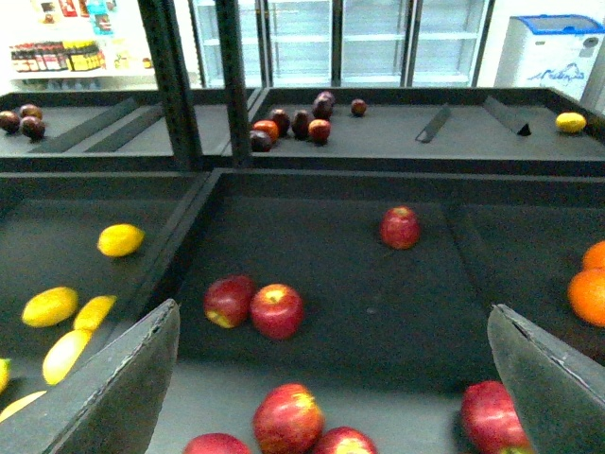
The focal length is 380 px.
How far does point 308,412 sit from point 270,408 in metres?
0.045

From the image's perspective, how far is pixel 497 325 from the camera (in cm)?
9.6

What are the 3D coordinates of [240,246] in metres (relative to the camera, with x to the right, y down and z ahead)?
(-0.134, 0.032, 0.814)

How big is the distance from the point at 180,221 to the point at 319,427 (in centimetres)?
51.6

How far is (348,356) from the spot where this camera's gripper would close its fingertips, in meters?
0.509

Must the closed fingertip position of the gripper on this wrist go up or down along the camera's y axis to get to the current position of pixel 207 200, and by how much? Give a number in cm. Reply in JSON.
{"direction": "up", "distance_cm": 9.4}

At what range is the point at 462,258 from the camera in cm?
76.2

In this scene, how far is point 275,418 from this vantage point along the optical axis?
431 mm

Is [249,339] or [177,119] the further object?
[177,119]

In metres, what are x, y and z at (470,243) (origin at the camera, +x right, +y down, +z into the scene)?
(0.352, 0.025, 0.789)

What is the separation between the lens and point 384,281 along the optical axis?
71.5 cm

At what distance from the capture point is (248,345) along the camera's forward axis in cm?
59.0

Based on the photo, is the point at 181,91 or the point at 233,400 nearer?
the point at 233,400

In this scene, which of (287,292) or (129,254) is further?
(129,254)

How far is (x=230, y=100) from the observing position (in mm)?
934

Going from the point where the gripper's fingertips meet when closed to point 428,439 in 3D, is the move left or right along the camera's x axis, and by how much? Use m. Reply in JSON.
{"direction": "right", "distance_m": 0.145}

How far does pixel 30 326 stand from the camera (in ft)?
2.133

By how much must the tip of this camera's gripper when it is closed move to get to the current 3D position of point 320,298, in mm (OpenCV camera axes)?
(24, 98, 578)

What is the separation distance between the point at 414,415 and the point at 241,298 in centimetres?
30.5

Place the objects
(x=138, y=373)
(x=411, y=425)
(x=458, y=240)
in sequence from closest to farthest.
(x=138, y=373) → (x=411, y=425) → (x=458, y=240)

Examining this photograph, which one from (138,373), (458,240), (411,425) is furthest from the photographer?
(458,240)

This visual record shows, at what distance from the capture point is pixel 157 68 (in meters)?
0.848

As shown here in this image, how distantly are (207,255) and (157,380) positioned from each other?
2.358ft

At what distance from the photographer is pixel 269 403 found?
448mm

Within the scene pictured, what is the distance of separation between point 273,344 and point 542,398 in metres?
0.542

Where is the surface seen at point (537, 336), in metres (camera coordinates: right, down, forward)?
(0.053, 0.023, 0.084)
